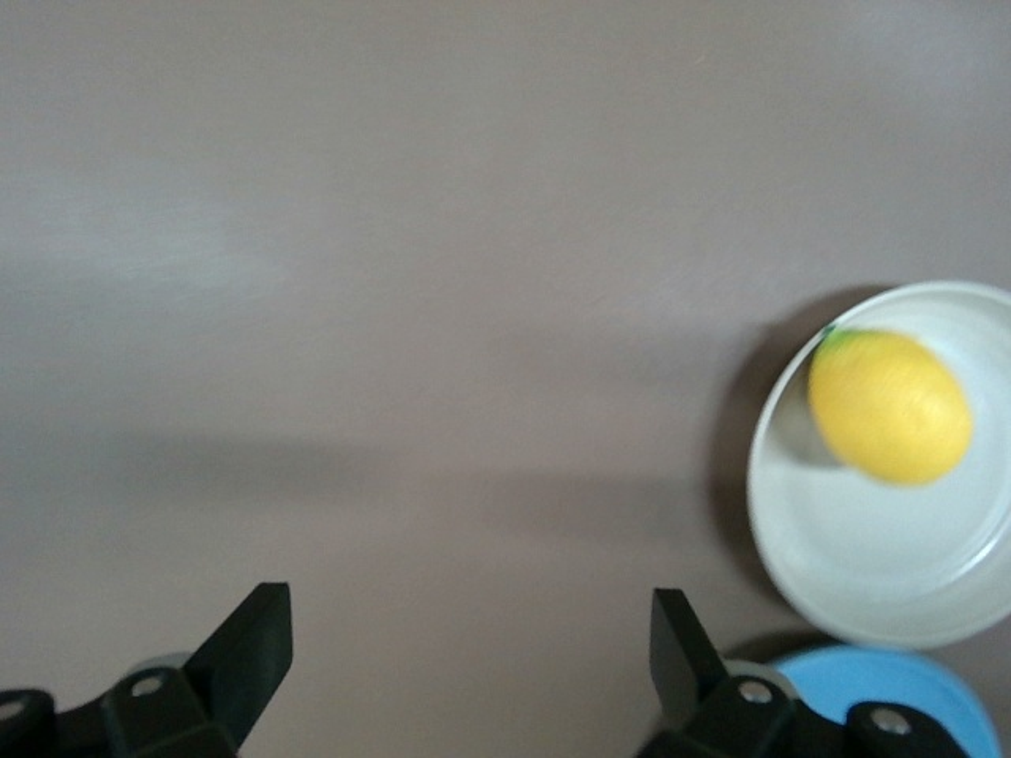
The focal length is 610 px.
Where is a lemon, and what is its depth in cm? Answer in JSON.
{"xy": [890, 408], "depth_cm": 26.6}
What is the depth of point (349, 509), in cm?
30.8
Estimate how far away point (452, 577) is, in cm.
31.7
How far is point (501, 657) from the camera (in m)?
0.32
